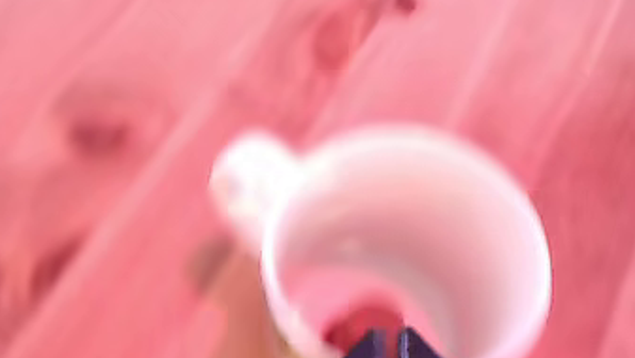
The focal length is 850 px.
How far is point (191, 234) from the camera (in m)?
0.316
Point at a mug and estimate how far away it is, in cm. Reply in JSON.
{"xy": [400, 217], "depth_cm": 28.6}
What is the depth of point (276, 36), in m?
0.366
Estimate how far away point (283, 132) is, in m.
0.344
